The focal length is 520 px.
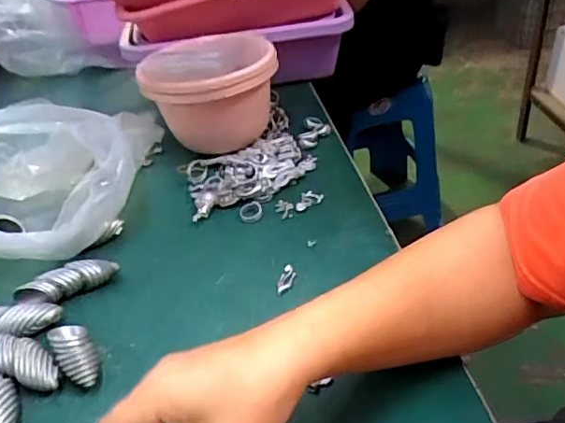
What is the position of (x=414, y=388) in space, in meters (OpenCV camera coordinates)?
(0.090, 0.121, 0.348)

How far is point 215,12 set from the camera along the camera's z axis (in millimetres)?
654

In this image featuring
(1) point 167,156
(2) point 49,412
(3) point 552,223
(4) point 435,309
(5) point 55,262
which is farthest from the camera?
(1) point 167,156

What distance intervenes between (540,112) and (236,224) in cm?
135.8

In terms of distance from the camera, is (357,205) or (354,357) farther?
(357,205)

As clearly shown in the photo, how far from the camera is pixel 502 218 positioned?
32.9 cm

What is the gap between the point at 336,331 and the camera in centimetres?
29.1

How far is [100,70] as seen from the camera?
0.851 m

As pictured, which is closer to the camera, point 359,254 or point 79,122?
point 359,254

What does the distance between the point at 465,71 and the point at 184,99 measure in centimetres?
156.6

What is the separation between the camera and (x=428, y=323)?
31.2 centimetres

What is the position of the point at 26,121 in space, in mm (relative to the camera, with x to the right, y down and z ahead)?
(-244, -86, 527)

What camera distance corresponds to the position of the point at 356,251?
0.468 metres

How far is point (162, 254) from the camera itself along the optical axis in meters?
0.502

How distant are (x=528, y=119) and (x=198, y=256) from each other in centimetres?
137.4

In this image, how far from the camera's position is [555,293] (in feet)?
0.966

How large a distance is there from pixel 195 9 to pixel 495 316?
503 millimetres

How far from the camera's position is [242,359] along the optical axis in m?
0.281

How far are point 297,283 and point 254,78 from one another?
22.6cm

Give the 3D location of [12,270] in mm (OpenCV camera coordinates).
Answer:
(-250, 55, 510)

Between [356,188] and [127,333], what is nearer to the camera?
[127,333]

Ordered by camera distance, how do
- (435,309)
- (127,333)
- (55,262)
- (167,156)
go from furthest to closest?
(167,156) → (55,262) → (127,333) → (435,309)

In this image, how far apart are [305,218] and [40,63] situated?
582 millimetres
